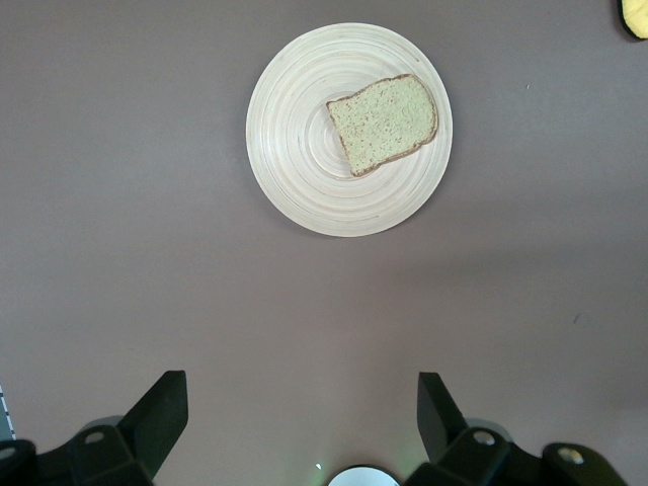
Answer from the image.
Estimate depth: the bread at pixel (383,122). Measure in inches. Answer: ~22.4 in
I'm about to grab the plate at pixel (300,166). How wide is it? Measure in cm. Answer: ~30.0 cm
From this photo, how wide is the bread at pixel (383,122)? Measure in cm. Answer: ~14.1 cm
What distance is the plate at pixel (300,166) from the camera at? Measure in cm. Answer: ~60.8 cm
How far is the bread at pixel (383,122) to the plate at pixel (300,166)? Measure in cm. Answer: ~14.1 cm
